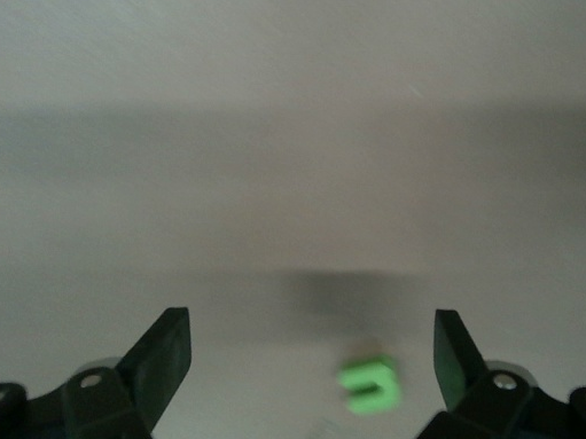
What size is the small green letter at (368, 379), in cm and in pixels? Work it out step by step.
Real size ≈ 2.5 cm
Edges: (363, 358), (376, 412)
Apparent size = sqrt((376 - 363)^2 + (412 - 358)^2) = 56 px
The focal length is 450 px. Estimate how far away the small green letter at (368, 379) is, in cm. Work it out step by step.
Depth = focal length * real size / apparent size = 450 * 2.5 / 56 = 20.1 cm
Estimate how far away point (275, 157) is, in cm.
18.4
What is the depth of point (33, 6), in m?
0.174
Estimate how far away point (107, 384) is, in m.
0.104
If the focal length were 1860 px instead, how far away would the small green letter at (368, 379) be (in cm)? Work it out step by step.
Depth = focal length * real size / apparent size = 1860 * 2.5 / 56 = 83.0 cm
